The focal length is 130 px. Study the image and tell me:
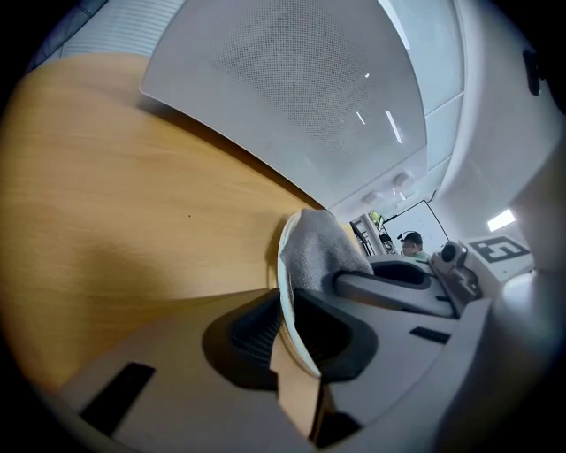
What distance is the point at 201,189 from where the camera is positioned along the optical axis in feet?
0.358

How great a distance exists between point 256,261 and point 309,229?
0.207 ft

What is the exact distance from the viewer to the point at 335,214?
0.297 m

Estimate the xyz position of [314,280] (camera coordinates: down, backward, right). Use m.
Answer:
(0.050, -0.115, 0.027)

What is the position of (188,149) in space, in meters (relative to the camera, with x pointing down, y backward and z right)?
(-0.083, -0.115, -0.103)

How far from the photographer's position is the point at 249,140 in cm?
14.5

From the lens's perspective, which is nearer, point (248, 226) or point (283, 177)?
point (248, 226)

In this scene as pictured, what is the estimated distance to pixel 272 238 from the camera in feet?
0.485

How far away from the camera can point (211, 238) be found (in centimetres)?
9.9

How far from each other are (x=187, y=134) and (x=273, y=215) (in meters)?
0.148

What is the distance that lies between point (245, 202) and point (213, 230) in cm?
5.3

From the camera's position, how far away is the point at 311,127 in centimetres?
14.0

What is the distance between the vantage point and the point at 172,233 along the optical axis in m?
0.077

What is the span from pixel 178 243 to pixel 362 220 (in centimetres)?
144.2

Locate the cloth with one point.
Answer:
[324,252]

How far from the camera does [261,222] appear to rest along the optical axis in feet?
0.484

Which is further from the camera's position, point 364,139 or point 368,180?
point 368,180

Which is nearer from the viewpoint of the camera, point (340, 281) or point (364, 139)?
point (340, 281)
